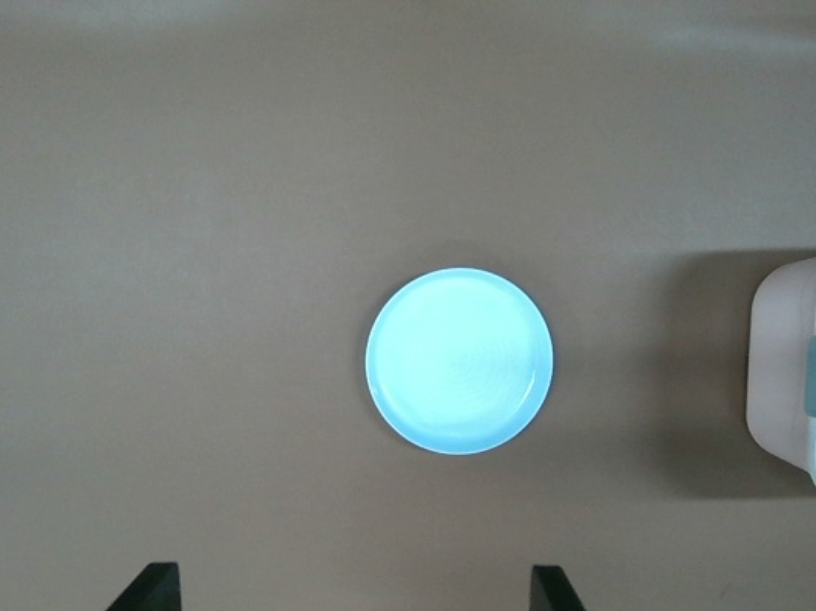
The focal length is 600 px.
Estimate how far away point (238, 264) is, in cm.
59.7
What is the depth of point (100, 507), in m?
0.625
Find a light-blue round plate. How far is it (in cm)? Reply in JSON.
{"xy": [461, 362], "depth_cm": 60.6}
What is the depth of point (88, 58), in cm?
57.4
